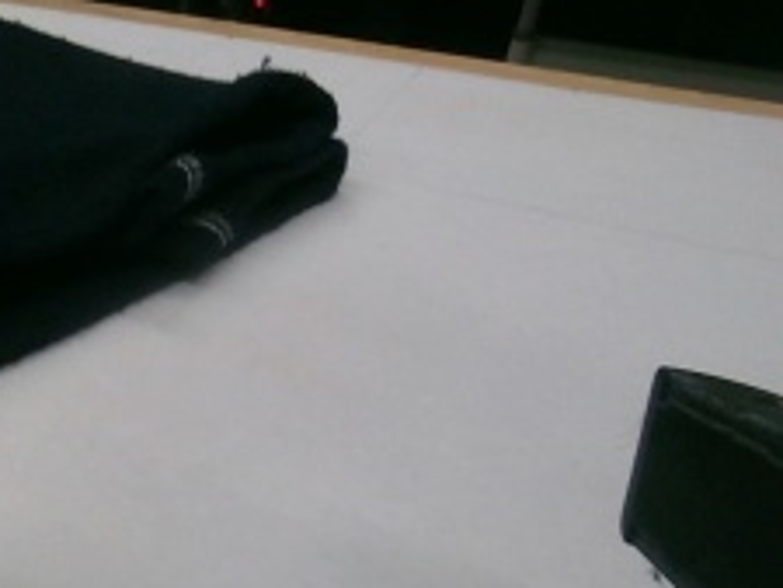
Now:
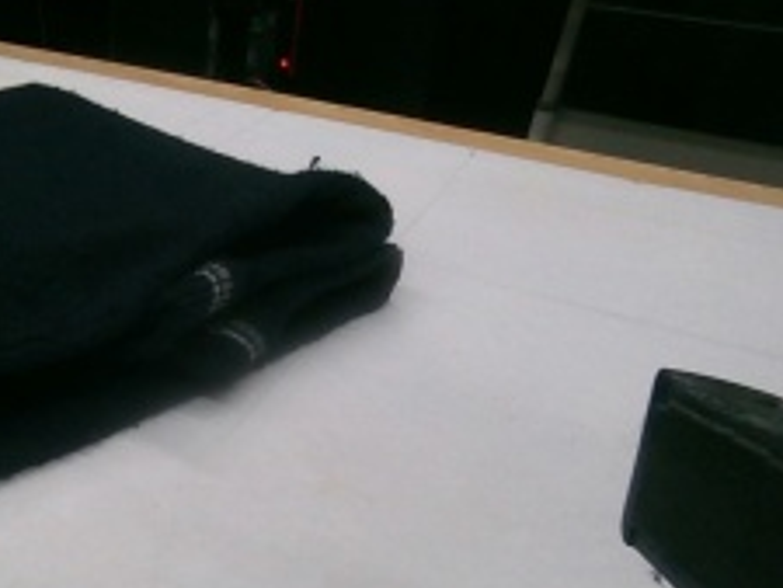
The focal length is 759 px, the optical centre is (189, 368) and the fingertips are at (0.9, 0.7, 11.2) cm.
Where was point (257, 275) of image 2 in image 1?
[223, 169]
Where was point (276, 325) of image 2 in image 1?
[242, 214]
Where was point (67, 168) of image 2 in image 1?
[21, 92]
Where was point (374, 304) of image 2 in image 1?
[325, 195]
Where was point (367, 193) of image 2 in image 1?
[312, 91]
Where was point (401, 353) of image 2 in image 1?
[355, 240]
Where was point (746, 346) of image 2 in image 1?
[689, 239]
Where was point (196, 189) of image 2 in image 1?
[154, 100]
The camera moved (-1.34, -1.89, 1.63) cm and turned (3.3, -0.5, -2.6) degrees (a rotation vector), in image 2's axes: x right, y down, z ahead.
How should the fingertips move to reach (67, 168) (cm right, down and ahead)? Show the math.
Match in image 1: (21, 92)
Lens distortion: small
Without the rotation = (21, 92) rotated by (-3.3, 0.5, 2.6) degrees = (43, 134)
Disparity in y = 134 − 168 = -34 px
Pixels from centre = 134 − 368 = -234 px
Depth = (focal length × move down − pixels from centre × move ahead) / disparity = (759 × (-1.89) − (-234) × 1.63) / (-34) = (-1434.51 − (-381.42)) / (-34) = -1053.09 / (-34) = 31.0 cm
Right of the camera = (x − centre x) × depth / focal length = (67 − 189) × 31.0 / 759 = -5.0 cm
Down from the camera = (y − centre y) × depth / focal length = (168 − 368) × 31.0 / 759 = -8.2 cm
From the fingertips = (right, down, depth) − fingertips = (-5.0, -8.2, 31.0) − (0.9, 0.7, 11.2) = (-5.9, -8.9, 19.8) cm
Between the fingers? no
